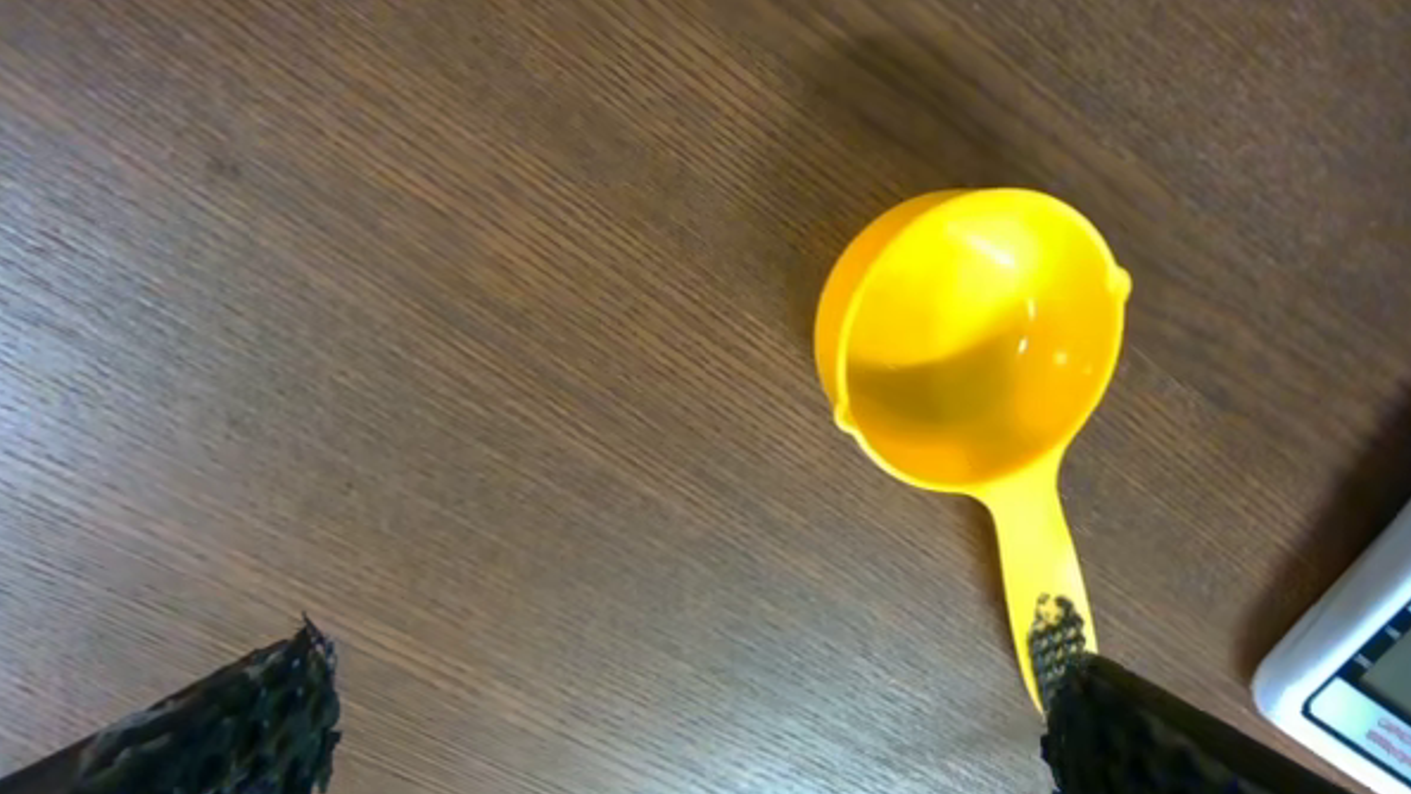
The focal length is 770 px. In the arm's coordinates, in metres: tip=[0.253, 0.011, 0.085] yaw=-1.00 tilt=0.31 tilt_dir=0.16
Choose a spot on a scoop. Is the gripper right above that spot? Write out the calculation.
Scoop: pixel (972, 334)
Spot straight below the gripper: (651, 485)
Offset right in the picture ~ 0.079 m
Offset up in the picture ~ 0.038 m
Picture right, in the arm's axes = (cos(yaw), sin(yaw)) = (cos(-1.00), sin(-1.00)) = (0.540, -0.841)
Picture up, in the arm's axes = (-sin(yaw), cos(yaw)) = (0.841, 0.540)
Move = offset right * picture right + offset up * picture up = 0.079 * (0.540, -0.841) + 0.038 * (0.841, 0.540) = (0.075, -0.046) m
New position = tip + move = (0.253, 0.011) + (0.075, -0.046) = (0.328, -0.035) m
Length of the move = sqrt(0.075**2 + (-0.046)**2) = 0.088 m
Lined up (within 0.02 m)? 0.088 >= 0.02, so no
